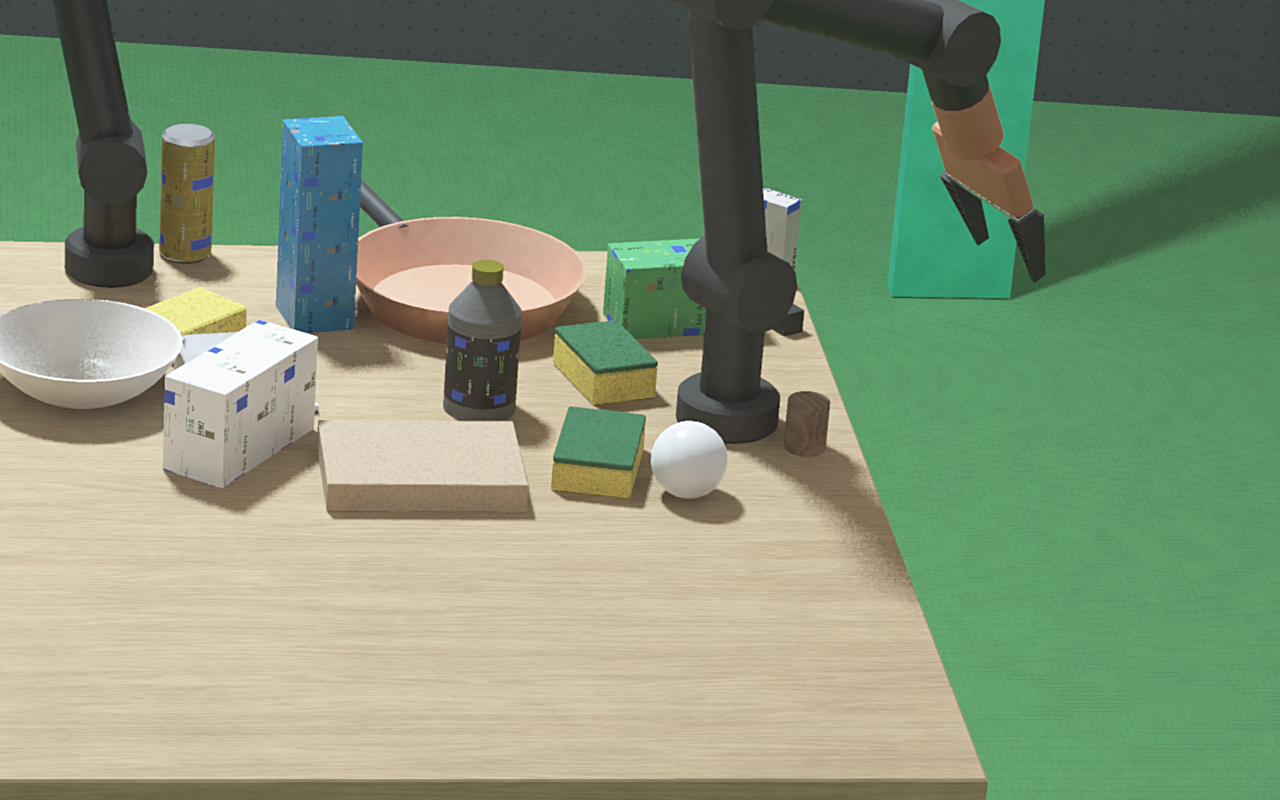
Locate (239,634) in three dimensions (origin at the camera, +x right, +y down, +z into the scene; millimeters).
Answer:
(-340, 199, 3730)

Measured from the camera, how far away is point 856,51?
7.536 meters

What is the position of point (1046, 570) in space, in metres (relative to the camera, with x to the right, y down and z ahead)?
(0.552, 0.231, 5.958)

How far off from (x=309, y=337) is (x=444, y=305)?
1.092 feet

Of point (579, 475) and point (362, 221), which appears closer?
point (579, 475)

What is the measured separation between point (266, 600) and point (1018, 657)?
2107mm

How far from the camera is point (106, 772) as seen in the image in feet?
11.503

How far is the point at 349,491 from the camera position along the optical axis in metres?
3.945

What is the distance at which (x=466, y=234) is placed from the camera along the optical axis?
447.0cm

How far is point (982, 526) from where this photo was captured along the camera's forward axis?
19.901ft

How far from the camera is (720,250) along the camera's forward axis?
4071 mm

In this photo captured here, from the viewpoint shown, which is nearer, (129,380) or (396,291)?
(129,380)

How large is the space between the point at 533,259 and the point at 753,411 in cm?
41.4

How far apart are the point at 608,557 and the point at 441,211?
10.106ft

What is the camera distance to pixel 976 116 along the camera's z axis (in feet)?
13.790

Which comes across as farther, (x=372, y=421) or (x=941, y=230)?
(x=941, y=230)

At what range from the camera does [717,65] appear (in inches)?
156.13

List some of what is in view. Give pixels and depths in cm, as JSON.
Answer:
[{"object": "bowl", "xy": [85, 351], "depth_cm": 419.5}, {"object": "can", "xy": [186, 193], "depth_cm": 439.3}]
